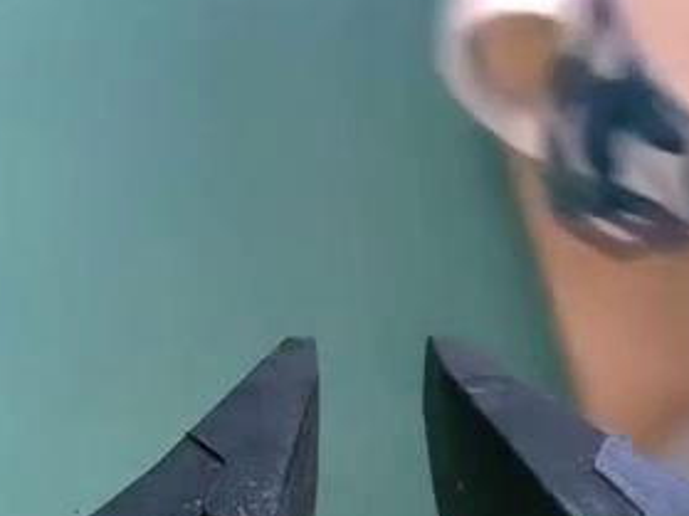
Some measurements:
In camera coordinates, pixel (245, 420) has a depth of 8 centimetres.
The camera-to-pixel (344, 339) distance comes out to 31 centimetres.
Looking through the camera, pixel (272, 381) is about 9 centimetres away.
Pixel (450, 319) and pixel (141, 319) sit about 12 centimetres from each other.
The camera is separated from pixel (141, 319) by 31 centimetres.
